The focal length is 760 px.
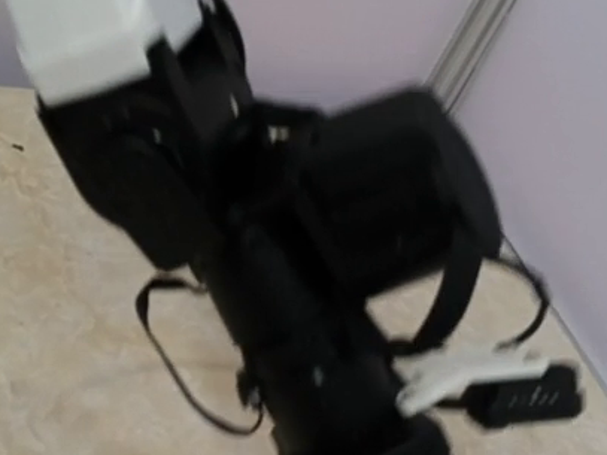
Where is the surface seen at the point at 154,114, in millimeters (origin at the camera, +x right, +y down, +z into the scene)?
(-52, -39, 260)

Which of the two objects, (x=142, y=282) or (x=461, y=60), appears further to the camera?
(x=461, y=60)

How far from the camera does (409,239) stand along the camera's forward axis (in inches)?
10.94

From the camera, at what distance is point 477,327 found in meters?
0.661

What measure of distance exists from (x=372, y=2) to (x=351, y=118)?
1.875 feet

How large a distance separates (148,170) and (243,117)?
1.90 inches

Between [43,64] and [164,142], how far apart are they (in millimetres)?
50

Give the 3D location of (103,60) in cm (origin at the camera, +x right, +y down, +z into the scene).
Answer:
(-6.7, -5.7, 25.0)

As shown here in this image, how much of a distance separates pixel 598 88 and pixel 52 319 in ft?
1.838

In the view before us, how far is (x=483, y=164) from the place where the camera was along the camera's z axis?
87.2 centimetres

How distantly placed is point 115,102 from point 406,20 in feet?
2.112

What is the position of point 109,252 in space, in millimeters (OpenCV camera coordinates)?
(-143, 18, 552)

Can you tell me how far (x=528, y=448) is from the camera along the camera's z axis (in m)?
0.570

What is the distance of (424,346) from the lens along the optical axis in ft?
0.941

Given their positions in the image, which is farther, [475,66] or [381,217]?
[475,66]

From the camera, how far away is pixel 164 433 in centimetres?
45.5

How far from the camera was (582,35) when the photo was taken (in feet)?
2.459

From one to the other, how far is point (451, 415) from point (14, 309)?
0.328 metres

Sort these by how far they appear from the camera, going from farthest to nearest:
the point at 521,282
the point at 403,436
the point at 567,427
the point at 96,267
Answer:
1. the point at 521,282
2. the point at 567,427
3. the point at 96,267
4. the point at 403,436

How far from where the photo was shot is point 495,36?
0.861 metres

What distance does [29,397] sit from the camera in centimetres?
43.5

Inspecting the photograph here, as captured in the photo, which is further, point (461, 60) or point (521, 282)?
point (461, 60)

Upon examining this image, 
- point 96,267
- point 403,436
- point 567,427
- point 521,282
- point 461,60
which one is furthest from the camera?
point 461,60
